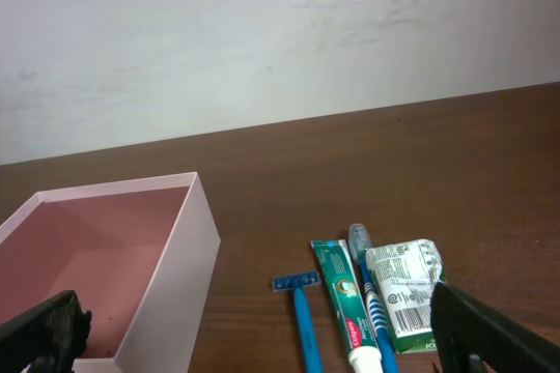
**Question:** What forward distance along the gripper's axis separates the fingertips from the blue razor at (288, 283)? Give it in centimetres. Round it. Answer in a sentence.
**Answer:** Looking down the gripper's axis, the fingertips are behind the blue razor at (288, 283) by 16 cm.

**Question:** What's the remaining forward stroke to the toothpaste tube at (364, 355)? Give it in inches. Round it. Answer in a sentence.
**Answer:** Projected onto the approach axis, the distance from the fingertips to the toothpaste tube at (364, 355) comes to 3 in.

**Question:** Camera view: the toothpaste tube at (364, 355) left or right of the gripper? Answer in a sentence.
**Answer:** Relative to my fingers, the toothpaste tube at (364, 355) is on my right.

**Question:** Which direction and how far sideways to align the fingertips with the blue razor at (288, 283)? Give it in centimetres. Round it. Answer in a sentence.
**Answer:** Measured left/right from the fingertips, the blue razor at (288, 283) sits 4 cm to the right.

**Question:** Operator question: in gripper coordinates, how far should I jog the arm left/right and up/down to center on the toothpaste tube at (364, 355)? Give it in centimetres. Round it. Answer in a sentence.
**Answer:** The alignment correction needed for the toothpaste tube at (364, 355) in the gripper frame is 8 cm to the right and 12 cm down.

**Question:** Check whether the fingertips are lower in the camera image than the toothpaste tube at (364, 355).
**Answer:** No.

